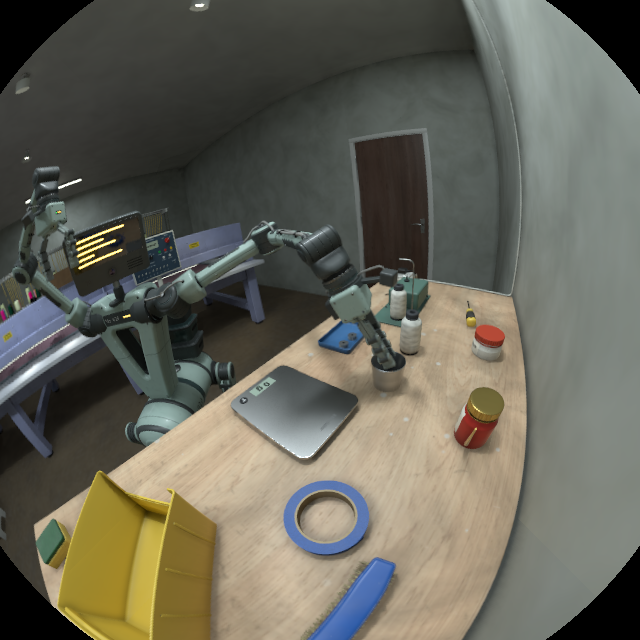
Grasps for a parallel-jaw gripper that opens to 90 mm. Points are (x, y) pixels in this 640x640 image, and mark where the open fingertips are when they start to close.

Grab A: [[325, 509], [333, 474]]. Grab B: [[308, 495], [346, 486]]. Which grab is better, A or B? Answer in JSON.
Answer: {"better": "A", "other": "too_narrow"}

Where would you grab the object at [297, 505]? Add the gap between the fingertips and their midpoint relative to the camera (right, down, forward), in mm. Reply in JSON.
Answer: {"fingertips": [[280, 531], [309, 524]], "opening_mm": 42, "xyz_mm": [-34, 281, 230]}

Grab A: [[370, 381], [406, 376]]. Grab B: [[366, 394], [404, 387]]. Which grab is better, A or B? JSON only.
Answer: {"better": "A", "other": "misses"}

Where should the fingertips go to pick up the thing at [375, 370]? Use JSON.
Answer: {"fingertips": [[365, 377], [403, 385]]}

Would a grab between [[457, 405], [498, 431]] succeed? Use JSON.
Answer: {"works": true}

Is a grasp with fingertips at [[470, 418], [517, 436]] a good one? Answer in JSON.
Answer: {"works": false, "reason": "finger_hits_object"}

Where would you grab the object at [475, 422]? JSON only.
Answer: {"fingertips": [[458, 403], [502, 424]]}

